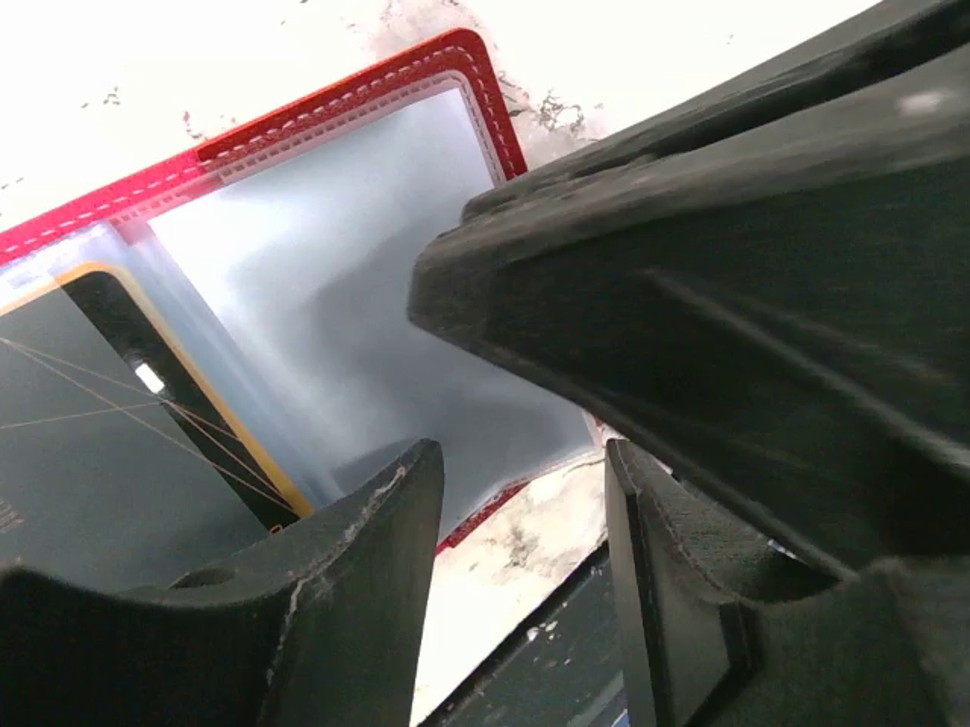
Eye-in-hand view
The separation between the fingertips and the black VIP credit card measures 8 cm.
